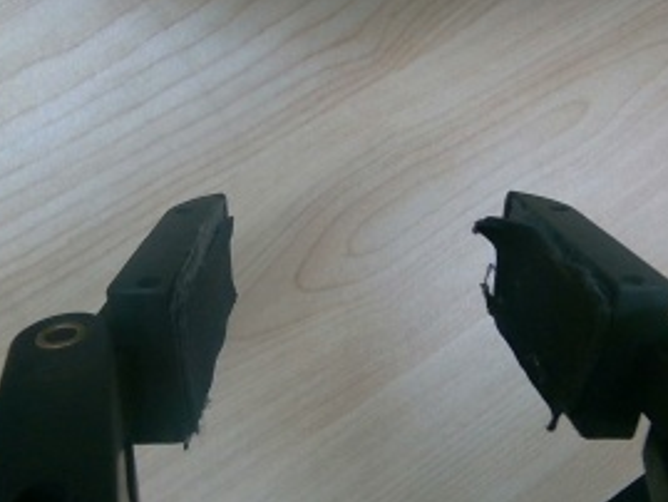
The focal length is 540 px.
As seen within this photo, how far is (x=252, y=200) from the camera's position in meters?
0.188

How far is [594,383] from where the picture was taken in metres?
0.081

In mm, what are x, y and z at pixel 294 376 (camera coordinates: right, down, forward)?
(-14, 44, 188)

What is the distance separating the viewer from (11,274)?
0.180 metres

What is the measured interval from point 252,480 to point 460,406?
78 millimetres

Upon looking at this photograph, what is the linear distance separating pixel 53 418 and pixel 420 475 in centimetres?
15.7

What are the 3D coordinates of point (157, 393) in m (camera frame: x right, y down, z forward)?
(-0.027, 0.022, 0.081)

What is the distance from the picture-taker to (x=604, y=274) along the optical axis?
80mm

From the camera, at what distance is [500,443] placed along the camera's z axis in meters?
0.195

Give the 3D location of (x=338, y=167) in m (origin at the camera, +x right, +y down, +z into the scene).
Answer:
(0.002, -0.029, 0.190)

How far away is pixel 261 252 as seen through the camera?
0.188 m

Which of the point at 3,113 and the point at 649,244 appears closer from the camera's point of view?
the point at 3,113

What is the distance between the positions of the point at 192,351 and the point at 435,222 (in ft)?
0.414

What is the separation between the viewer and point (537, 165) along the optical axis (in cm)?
19.7

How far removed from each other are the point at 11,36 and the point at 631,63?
0.222 meters

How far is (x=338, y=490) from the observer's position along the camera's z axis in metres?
0.189

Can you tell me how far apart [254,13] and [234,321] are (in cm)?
10.8

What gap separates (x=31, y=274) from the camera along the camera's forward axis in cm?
18.1

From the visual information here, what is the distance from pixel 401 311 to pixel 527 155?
74 mm

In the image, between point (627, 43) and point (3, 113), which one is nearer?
point (3, 113)
